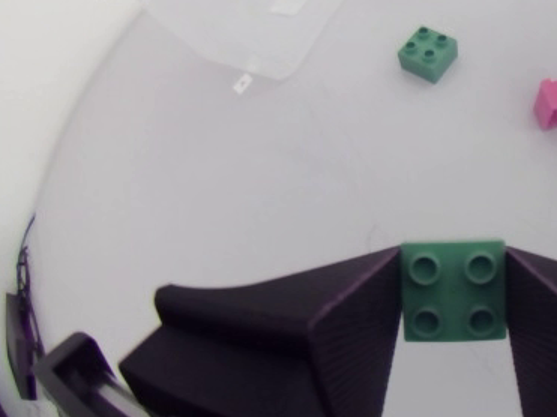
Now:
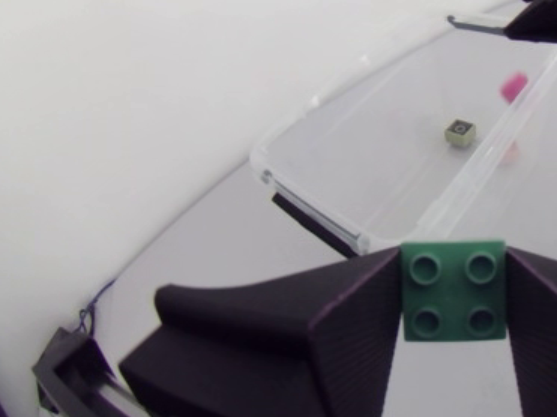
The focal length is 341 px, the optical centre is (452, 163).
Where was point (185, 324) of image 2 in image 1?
on the gripper
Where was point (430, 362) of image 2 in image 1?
[274, 150]
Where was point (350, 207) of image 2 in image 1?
[208, 21]
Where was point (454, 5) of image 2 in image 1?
out of view
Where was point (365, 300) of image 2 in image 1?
on the gripper
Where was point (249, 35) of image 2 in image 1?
out of view
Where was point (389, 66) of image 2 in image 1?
out of view
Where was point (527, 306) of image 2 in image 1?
on the gripper
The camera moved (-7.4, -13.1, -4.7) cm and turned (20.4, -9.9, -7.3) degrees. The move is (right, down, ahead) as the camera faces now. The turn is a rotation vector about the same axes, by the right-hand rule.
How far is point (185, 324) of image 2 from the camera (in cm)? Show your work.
Match in image 1: it moves with the camera, so can't triangulate
Depth ≈ 3.6 cm
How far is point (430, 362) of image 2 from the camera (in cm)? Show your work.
Match in image 1: (274, 150)
Lens distortion: too large to triangulate
Depth ≈ 28.9 cm
